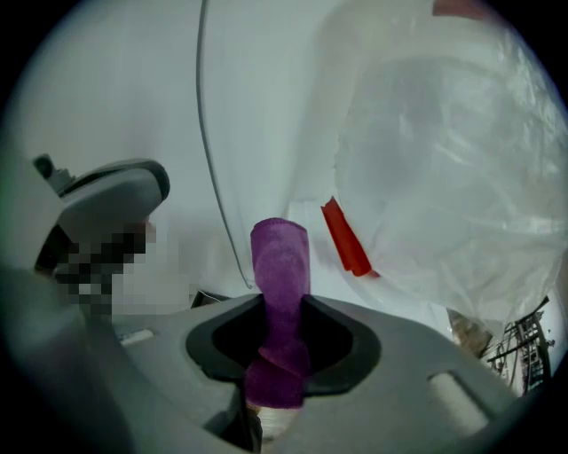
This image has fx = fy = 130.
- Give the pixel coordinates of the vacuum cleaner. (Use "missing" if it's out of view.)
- missing
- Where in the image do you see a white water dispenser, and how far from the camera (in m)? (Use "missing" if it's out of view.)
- missing
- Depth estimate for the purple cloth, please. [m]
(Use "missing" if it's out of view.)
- 0.102 m
